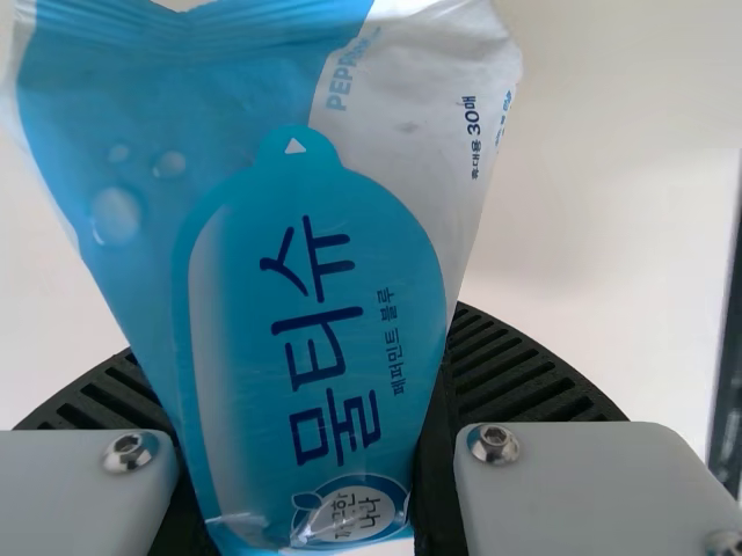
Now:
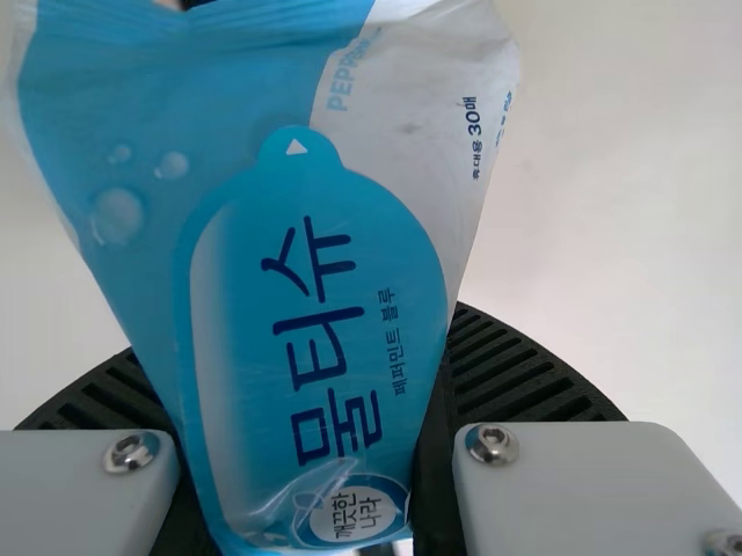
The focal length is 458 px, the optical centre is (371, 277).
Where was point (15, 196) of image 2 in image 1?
[560, 189]
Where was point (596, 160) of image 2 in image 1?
out of view
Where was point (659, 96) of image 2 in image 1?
out of view
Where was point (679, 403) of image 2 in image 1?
out of view
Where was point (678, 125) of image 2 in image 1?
out of view
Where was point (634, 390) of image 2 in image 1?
out of view
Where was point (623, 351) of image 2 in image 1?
out of view
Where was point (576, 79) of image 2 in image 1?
out of view
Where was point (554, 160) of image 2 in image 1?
out of view
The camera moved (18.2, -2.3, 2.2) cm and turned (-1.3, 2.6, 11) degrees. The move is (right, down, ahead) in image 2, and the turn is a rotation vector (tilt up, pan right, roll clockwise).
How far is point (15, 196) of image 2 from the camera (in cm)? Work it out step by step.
Same point in image 1: (560, 189)
Lens distortion: small
Without the rotation = (560, 189) rotated by (1.3, -2.6, -11) degrees = (516, 148)
Shift in x = 516 - 15 = 501 px
Pixels from centre = 516 - 371 = 145 px
Depth = (focal length * move right - pixels from centre * move ahead) / shift = (458 * 18.2 - 145 * 2.2) / 501 = (8335.6 - 319) / 501 = 8016.6 / 501 = 16.0 cm
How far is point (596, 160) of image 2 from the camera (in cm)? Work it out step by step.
Same point in image 1: out of view, so can't triangulate
Depth by eye ≈ 17.5 cm
